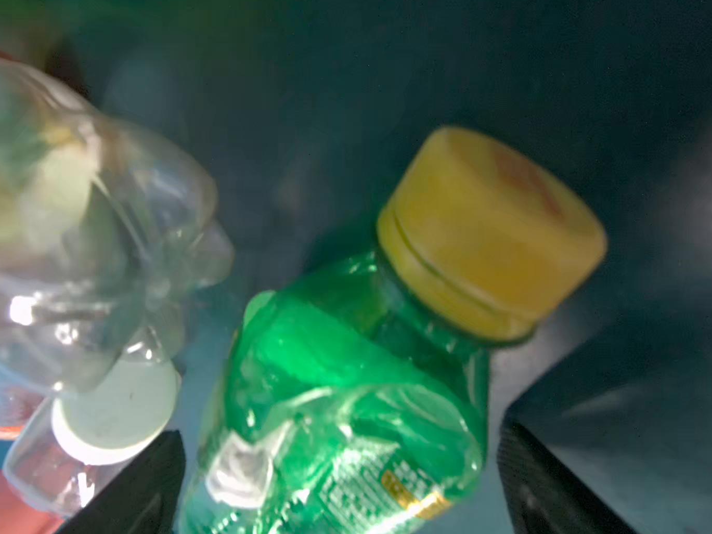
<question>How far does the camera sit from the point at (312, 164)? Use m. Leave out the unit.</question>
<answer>0.089</answer>
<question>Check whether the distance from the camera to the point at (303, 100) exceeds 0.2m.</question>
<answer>no</answer>
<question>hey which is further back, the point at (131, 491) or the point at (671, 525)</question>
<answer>point at (671, 525)</answer>
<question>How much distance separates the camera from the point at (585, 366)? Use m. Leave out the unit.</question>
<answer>0.085</answer>
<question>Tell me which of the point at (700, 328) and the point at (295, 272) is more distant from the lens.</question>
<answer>point at (295, 272)</answer>
